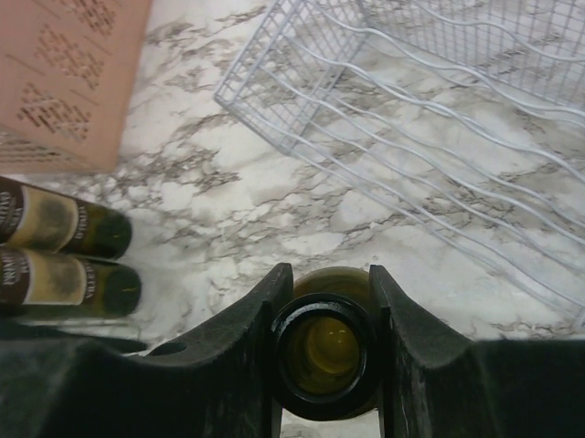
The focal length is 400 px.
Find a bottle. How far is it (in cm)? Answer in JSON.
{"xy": [47, 285], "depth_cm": 39.9}
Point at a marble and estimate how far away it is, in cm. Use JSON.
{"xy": [233, 207], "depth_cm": 50.5}
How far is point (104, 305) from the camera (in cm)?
46.7
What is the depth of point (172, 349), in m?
0.072
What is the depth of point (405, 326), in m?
0.087
